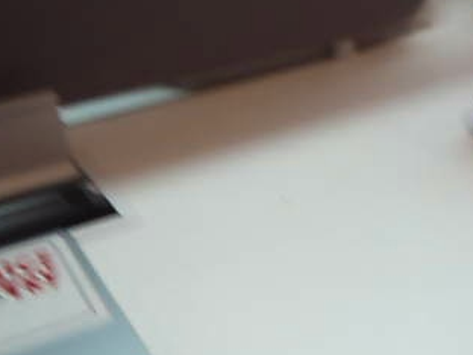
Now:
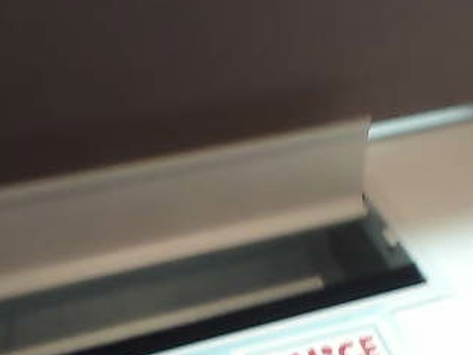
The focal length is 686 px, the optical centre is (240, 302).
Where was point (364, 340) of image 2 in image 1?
[41, 253]
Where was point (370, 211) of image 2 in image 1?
[82, 174]
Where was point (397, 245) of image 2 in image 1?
[97, 191]
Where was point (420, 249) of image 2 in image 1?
[116, 192]
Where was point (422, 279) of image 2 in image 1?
[112, 213]
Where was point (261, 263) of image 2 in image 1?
out of view
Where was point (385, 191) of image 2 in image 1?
[92, 155]
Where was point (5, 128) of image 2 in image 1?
out of view
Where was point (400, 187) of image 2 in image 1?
[106, 151]
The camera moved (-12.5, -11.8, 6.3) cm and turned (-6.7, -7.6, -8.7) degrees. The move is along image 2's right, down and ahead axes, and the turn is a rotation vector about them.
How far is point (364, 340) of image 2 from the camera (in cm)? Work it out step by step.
Same point in image 1: (41, 253)
Lens distortion: small
Without the rotation = (41, 253) rotated by (6.7, 7.6, 8.7) degrees = (149, 151)
Shift in x = 149 − 364 = -215 px
Pixels from centre = 149 − 240 = -91 px
Depth = (focal length × move right − pixels from centre × move ahead) ÷ shift = (686 × (-12.5) − (-91) × 6.3) ÷ (-215) = (-8575 − (-573.3)) ÷ (-215) = -8001.7 ÷ (-215) = 37.2 cm
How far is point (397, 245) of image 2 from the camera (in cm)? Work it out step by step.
Same point in image 1: (97, 191)
Lens distortion: small
Without the rotation = (97, 191) rotated by (6.7, 7.6, 8.7) degrees = (212, 96)
Shift in x = 212 − 397 = -185 px
Pixels from centre = 212 − 240 = -28 px
Depth = (focal length × move right − pixels from centre × move ahead) ÷ shift = (686 × (-12.5) − (-28) × 6.3) ÷ (-185) = (-8575 − (-176.4)) ÷ (-185) = -8398.6 ÷ (-185) = 45.4 cm
